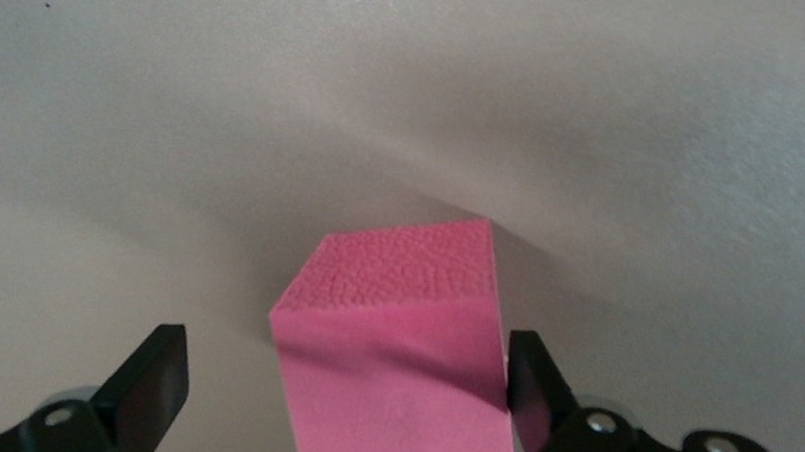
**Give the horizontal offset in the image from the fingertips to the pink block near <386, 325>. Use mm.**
Just about 11 mm right.

